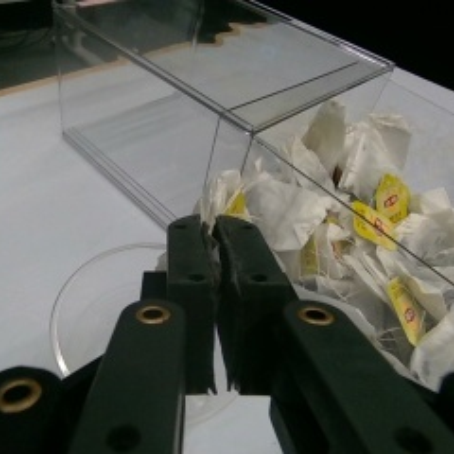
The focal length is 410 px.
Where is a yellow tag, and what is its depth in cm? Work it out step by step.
Position in the image: (409, 311)
Opposite edges: (395, 278), (421, 337)
Size in the image = √((421 − 395)² + (337 − 278)²) = 64 px
Real size ≈ 3.0 cm
Depth = focal length × real size / size in the image = 410 × 3.0 / 64 = 19.2 cm
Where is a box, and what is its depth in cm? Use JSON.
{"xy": [197, 59], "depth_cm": 40.9}
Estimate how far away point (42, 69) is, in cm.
177.5
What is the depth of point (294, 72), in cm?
33.4
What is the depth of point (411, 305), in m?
0.206
